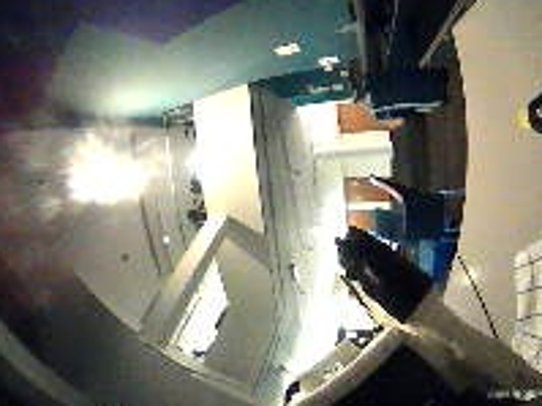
1. What is the true 3D distance from the spot at (431, 118) to the spot at (298, 194) in meters?
3.28 m
2. Give me the range from the camera to the spot at (431, 118). Measure in meters.
2.53 m
3. Which sits closer to the camera, the spot at (456, 151) or the spot at (197, 115), in this frame?
the spot at (456, 151)
4. From the camera's point of view, is the spot at (265, 249) more than 7 m away? Write 1 for yes and 0 for no.
0
5. what depth is the spot at (298, 194) at
Measure in meters.
4.97 m
6. Please report the distance between the lens and the spot at (208, 339). Measure in meters.
4.78 m
